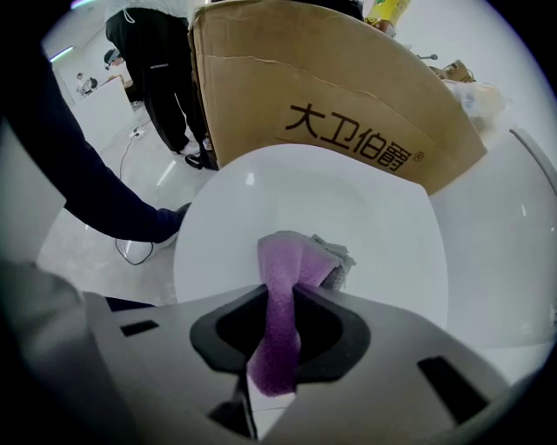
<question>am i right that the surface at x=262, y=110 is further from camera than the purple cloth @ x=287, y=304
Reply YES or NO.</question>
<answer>YES</answer>
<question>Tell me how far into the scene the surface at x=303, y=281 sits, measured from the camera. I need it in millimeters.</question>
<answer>approx. 105 millimeters</answer>
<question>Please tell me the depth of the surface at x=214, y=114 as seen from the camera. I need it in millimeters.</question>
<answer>approx. 261 millimeters</answer>
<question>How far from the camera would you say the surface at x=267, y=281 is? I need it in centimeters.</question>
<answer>approx. 10.0 centimeters</answer>
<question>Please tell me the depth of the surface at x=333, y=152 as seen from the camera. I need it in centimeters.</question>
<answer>approx. 21.5 centimeters</answer>
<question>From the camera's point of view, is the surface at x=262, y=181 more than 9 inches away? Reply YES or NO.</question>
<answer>NO</answer>
